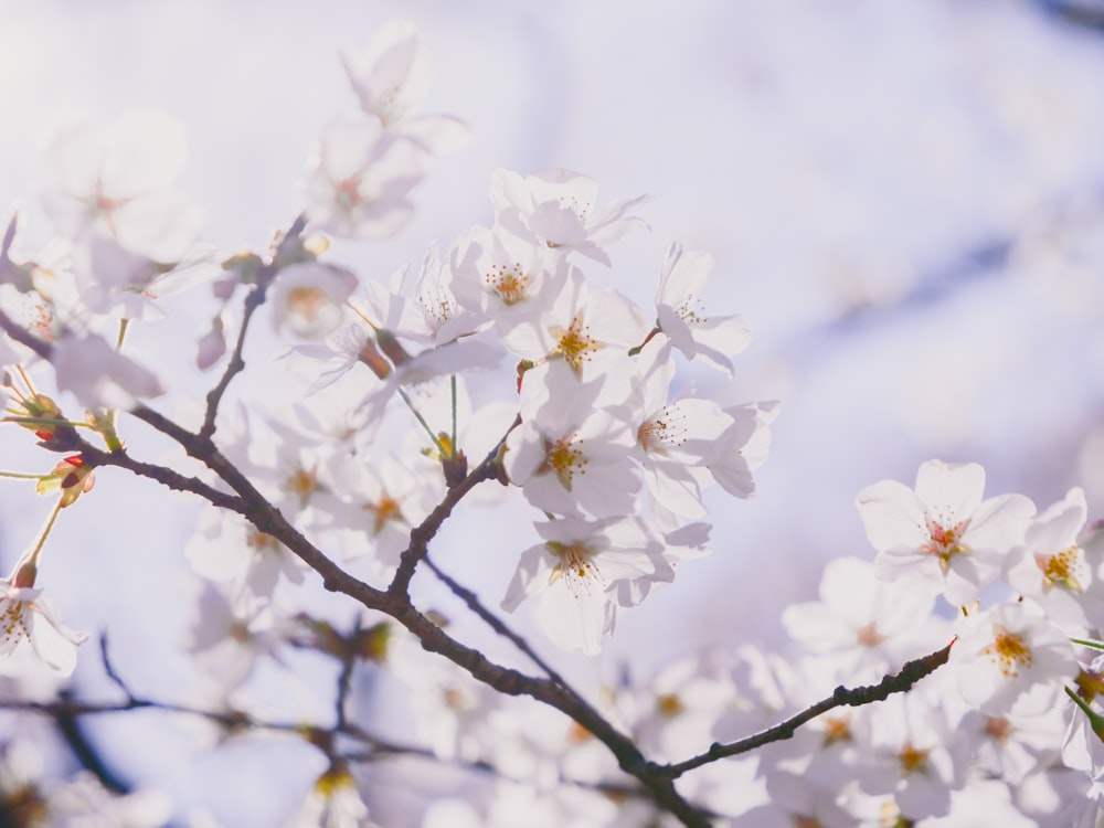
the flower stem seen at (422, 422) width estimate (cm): 0.1
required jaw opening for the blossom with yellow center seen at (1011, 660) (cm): 2.7
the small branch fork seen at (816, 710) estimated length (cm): 6.3
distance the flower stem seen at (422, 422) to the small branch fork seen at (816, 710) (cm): 10.4
